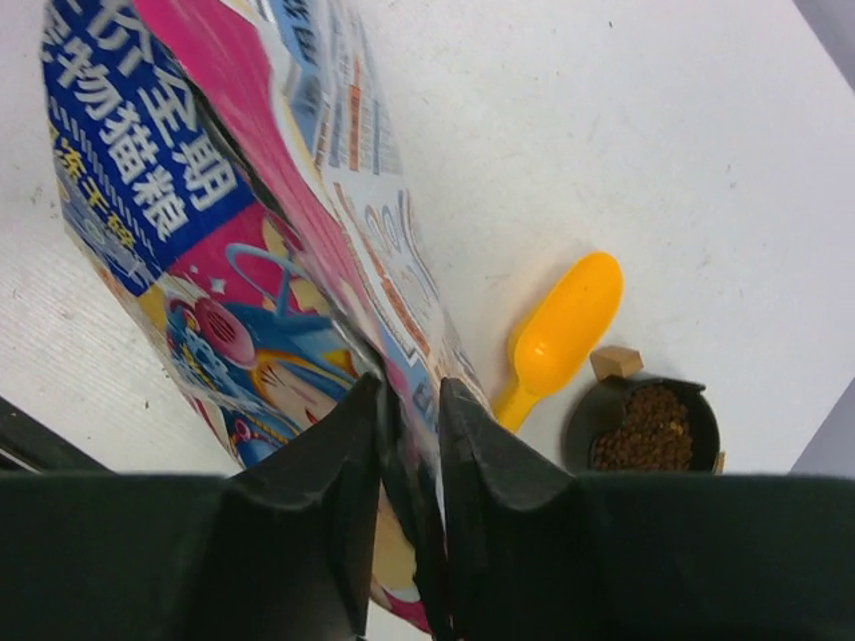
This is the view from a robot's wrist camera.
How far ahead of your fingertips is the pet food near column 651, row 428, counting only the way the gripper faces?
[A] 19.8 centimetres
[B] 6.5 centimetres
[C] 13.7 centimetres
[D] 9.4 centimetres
[C]
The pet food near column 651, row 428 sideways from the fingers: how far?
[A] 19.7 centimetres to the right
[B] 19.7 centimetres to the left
[A]
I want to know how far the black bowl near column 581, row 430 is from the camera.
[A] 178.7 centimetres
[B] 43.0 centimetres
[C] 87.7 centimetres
[B]
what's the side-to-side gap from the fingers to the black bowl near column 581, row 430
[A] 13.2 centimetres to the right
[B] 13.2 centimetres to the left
[A]
